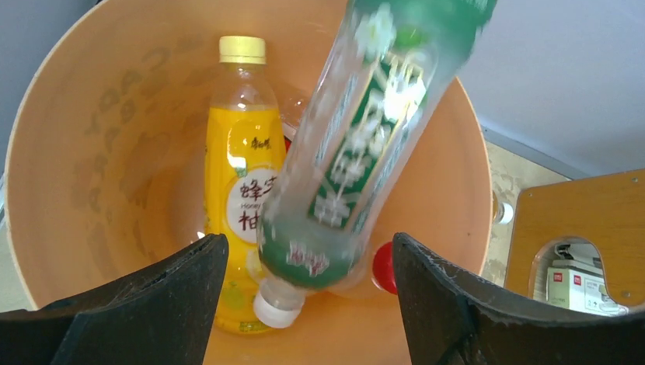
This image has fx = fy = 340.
What's the as-the-crow-flies distance from the spot at pixel (x=471, y=125) to the spot at pixel (x=451, y=151)? I need it in m.
Answer: 0.022 metres.
What depth would a depth sensor at the camera report for the spot at pixel (x=629, y=193)?
A. 0.366 metres
B. 0.667 metres
C. 1.216 metres
D. 0.201 metres
Answer: A
Depth reading at the spot at pixel (x=353, y=146)?
A. 0.146 metres
B. 0.089 metres
Answer: A
